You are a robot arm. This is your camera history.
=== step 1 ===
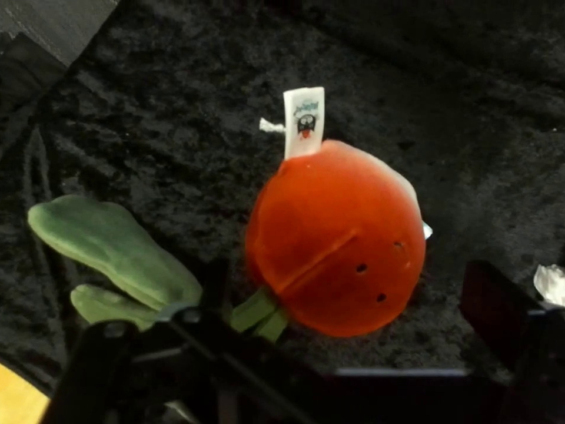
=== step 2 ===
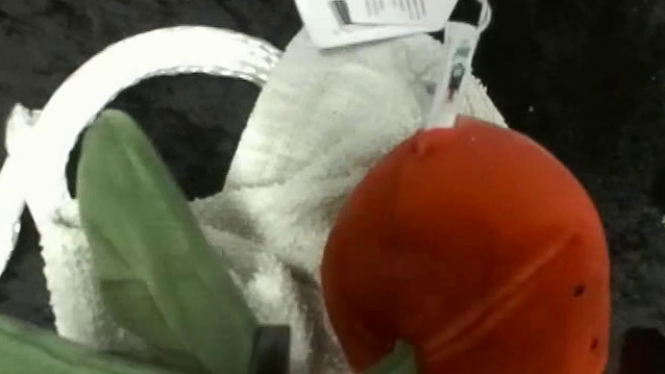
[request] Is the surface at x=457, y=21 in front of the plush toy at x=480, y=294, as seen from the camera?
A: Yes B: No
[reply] B
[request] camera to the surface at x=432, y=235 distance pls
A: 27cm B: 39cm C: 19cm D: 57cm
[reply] C
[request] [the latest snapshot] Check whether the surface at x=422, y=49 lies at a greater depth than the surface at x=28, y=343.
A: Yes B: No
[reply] A
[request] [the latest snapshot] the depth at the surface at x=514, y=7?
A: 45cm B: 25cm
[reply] B
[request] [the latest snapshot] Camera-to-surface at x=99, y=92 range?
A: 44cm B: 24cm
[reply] B
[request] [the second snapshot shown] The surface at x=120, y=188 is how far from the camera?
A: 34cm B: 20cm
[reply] B
